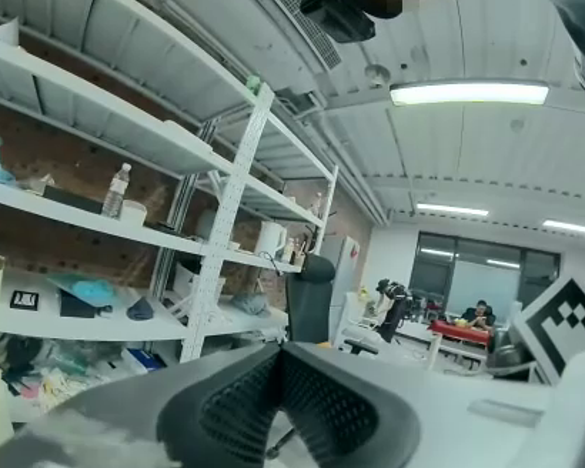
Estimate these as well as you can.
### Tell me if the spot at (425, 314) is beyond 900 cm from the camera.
No.

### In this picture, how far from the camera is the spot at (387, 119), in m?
The depth is 2.130 m.

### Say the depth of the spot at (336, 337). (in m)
The spot at (336, 337) sits about 2.571 m away.

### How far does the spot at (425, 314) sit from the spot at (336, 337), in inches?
Roughly 107.8 in.

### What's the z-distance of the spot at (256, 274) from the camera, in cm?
Close to 202.9 cm.

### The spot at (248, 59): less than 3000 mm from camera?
Yes.

